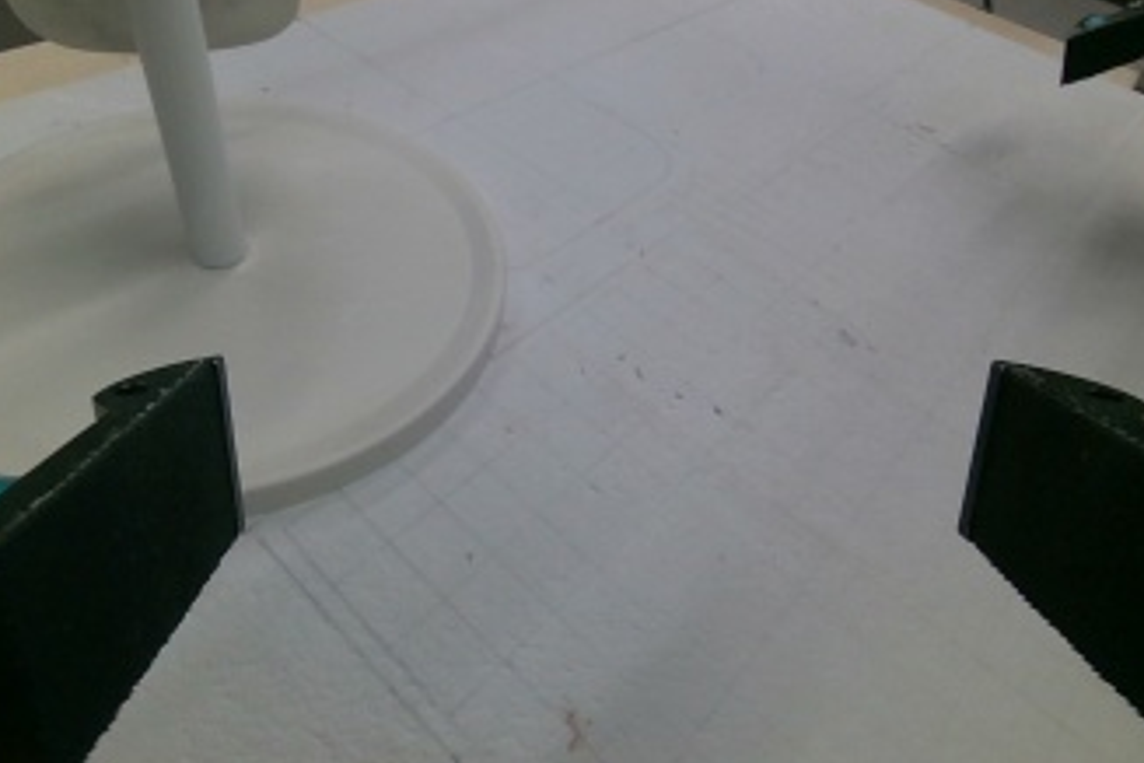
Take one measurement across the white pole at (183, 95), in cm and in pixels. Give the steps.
Real size ≈ 1.7 cm
Opposite edges: (154, 103), (212, 88)
Size in pixels = √((212 − 154)² + (103 − 88)²) = 60 px
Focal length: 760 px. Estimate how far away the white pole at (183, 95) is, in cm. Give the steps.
Depth = focal length × real size ÷ size in pixels = 760 × 1.7 ÷ 60 = 21.5 cm
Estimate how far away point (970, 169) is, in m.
0.403
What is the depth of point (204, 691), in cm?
18.4
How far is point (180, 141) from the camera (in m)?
0.233
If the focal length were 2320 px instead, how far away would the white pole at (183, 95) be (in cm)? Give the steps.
Depth = focal length × real size ÷ size in pixels = 2320 × 1.7 ÷ 60 = 65.7 cm
